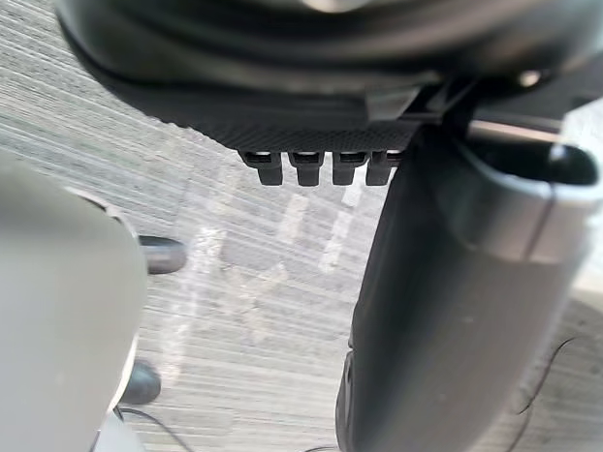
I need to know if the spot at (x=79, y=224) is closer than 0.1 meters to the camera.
nope
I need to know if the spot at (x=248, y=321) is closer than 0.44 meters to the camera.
nope
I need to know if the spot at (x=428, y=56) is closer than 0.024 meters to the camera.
nope
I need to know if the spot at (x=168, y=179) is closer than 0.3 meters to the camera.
nope
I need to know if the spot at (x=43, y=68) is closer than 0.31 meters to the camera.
nope
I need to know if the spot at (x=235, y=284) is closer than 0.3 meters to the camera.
nope
